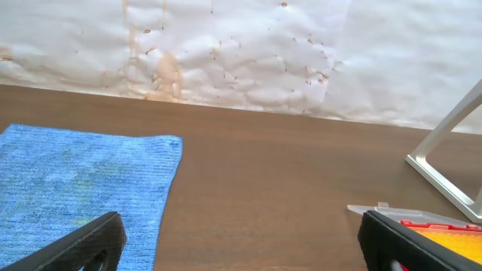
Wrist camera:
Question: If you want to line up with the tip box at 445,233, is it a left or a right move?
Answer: Confirmed: right.

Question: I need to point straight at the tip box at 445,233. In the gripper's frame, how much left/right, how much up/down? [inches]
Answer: It's 8.5 in right and 5.2 in down.

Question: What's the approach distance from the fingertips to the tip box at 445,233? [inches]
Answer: About 5.0 in, forward only.

